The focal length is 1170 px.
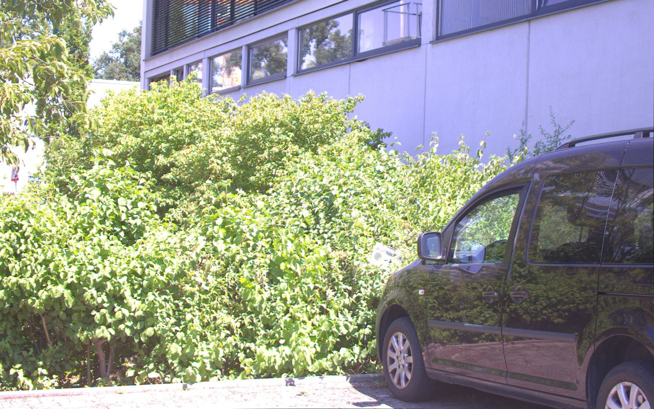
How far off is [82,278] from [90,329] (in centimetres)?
44

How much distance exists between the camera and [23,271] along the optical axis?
26.9 ft

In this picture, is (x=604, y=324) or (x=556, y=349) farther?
(x=556, y=349)

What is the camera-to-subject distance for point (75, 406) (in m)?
8.11

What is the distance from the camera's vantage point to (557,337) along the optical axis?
669 cm

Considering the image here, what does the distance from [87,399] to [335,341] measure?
204 centimetres

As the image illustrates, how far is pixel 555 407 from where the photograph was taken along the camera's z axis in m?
6.75

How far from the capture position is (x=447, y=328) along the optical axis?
26.0ft

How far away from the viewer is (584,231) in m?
6.60

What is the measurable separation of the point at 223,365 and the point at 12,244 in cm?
190

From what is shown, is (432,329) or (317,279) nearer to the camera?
(432,329)

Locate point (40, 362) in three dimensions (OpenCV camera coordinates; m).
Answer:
(-2.09, 1.18, 8.57)

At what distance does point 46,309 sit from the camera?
27.1 ft

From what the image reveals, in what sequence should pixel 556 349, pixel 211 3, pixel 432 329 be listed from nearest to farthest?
pixel 556 349, pixel 432 329, pixel 211 3

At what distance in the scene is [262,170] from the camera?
16827 mm

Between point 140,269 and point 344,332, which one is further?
point 344,332

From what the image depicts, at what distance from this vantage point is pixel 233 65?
94.8ft

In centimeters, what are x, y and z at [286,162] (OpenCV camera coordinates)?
(-57, -56, 1721)

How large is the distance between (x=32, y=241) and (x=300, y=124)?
863cm

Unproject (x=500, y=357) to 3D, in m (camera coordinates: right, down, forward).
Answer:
(1.10, 0.98, 7.32)

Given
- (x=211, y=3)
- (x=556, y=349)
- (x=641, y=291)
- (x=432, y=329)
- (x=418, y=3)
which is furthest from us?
(x=211, y=3)

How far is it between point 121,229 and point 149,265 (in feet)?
1.42

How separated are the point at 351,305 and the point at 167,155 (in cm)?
1420
